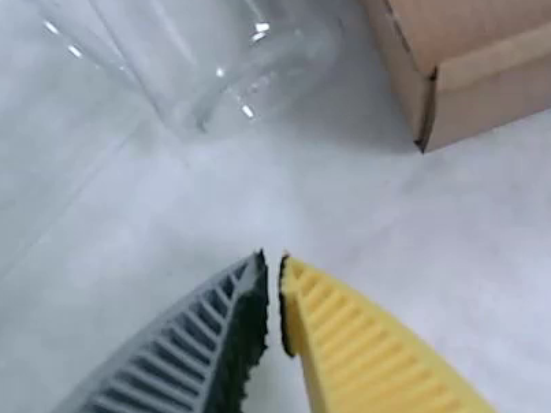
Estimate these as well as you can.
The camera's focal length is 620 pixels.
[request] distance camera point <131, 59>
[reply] roughly 16 cm
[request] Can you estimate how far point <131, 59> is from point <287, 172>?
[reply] roughly 5 cm
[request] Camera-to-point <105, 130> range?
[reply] roughly 17 cm
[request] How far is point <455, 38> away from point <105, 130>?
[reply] roughly 10 cm
